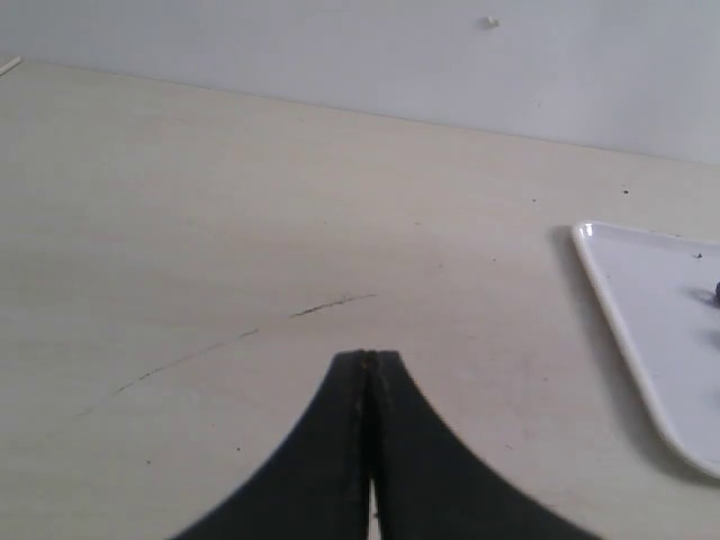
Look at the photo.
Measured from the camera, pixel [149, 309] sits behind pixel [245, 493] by twenty-eight centimetres.
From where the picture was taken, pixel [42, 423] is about twenty-eight centimetres away.
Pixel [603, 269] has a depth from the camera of forty-eight centimetres.
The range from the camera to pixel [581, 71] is sixty-four centimetres.
